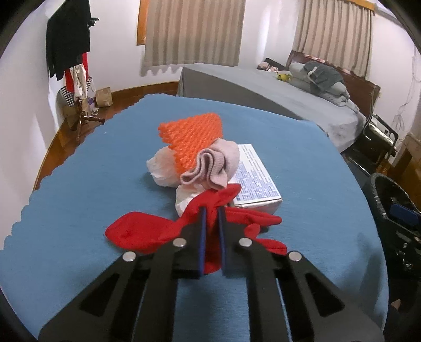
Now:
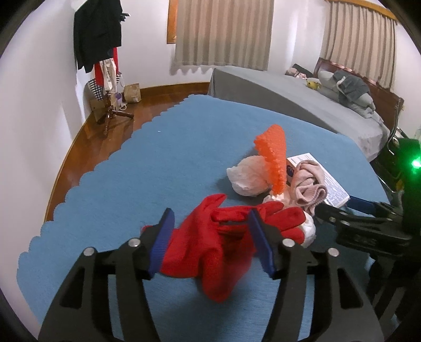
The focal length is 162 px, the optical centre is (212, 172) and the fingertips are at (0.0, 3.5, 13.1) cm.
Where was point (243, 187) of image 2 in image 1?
[158, 177]
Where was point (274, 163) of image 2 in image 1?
[177, 150]
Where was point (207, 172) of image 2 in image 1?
[139, 167]
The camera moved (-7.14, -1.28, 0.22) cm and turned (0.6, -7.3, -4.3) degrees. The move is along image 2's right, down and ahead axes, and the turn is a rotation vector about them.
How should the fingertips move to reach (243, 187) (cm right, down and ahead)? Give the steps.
In image 1: (158, 177)
Lens distortion: small
Without the rotation = (158, 177) rotated by (-0.6, 7.3, 4.3) degrees = (180, 175)
Shift in x = 180 − 243 = -63 px
Pixels from centre = 180 − 212 = -32 px
Depth = (focal length × move right − pixels from centre × move ahead) ÷ shift = (162 × (-7.14) − (-32) × 0.22) ÷ (-63) = (-1156.68 − (-7.04)) ÷ (-63) = -1149.64 ÷ (-63) = 18.2 cm
Right of the camera = (x − centre x) × depth ÷ focal length = (243 − 212) × 18.2 ÷ 162 = 3.5 cm
Down from the camera = (y − centre y) × depth ÷ focal length = (187 − 172) × 18.2 ÷ 162 = 1.7 cm
Offset = (right, down, depth) − fingertips = (3.5, 1.7, 18.2) − (0.0, 3.5, 13.1) = (3.5, -1.8, 5.1) cm
Would closing now pinch that exact spot? no
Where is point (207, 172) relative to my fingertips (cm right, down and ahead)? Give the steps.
In image 1: (139, 167)
Lens distortion: too large to triangulate
Depth ≈ 22.8 cm
Right of the camera = (x − centre x) × depth ÷ focal length = (207 − 212) × 22.8 ÷ 162 = -0.7 cm
Down from the camera = (y − centre y) × depth ÷ focal length = (172 − 172) × 22.8 ÷ 162 = 0.0 cm
Offset = (right, down, depth) − fingertips = (-0.7, 0.0, 22.8) − (0.0, 3.5, 13.1) = (-0.7, -3.5, 9.7) cm
Would closing now pinch that exact spot? no
